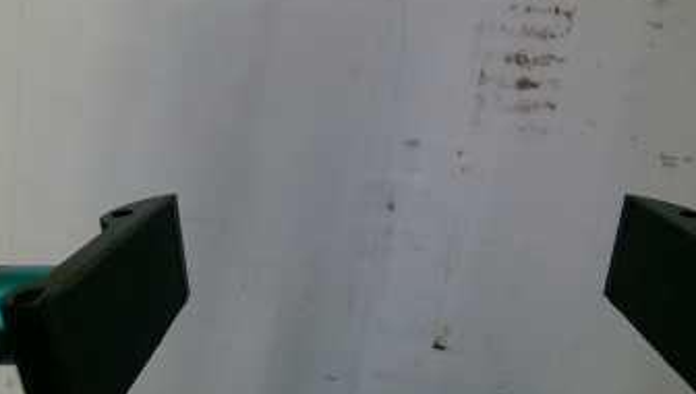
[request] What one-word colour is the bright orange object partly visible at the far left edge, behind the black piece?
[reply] Teal
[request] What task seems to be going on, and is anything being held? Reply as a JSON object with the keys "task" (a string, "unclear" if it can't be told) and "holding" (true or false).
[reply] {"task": "unclear", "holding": false}
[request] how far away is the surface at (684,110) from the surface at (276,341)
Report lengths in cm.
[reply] ~23.0 centimetres.
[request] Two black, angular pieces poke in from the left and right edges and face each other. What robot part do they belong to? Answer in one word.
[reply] Gripper
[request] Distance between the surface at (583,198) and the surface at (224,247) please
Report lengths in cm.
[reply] ~17.8 centimetres.
